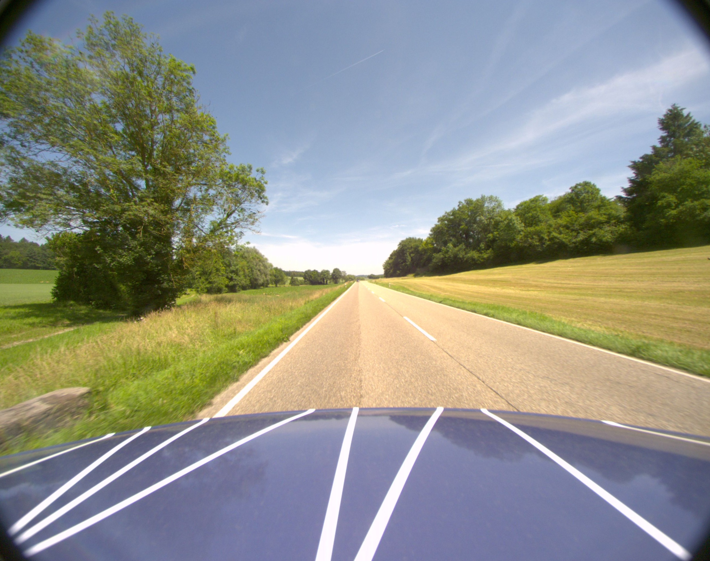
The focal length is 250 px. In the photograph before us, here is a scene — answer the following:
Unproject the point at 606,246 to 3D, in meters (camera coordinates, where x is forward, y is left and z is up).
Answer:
(49.49, -49.65, 7.25)

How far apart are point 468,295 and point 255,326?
22.0 m

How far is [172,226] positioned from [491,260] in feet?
256

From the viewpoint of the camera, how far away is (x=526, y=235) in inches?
2536

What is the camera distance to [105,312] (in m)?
23.7

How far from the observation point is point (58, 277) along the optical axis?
24313 millimetres

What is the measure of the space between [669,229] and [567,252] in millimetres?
15100

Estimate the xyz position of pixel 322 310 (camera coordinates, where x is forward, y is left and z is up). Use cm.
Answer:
(1384, 187, -151)

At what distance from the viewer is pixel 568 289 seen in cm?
2380

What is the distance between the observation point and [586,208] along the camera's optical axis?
68.0m

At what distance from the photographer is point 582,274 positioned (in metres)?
29.9

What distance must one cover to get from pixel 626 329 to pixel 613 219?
191 feet

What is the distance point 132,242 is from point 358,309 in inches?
636

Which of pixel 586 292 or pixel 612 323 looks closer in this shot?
pixel 612 323

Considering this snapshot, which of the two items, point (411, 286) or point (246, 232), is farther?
point (411, 286)

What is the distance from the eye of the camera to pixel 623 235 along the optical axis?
47.3m

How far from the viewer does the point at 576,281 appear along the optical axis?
2754cm

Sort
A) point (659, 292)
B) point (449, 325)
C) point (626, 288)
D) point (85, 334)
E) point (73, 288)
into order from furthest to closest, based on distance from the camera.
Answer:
point (73, 288) → point (626, 288) → point (659, 292) → point (85, 334) → point (449, 325)

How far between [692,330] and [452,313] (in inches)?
343

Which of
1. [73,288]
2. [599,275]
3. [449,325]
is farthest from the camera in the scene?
[599,275]

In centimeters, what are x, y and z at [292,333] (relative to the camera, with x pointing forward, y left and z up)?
(778, 201, -157)

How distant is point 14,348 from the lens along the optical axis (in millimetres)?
10549

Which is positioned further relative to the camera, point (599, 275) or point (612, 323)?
point (599, 275)
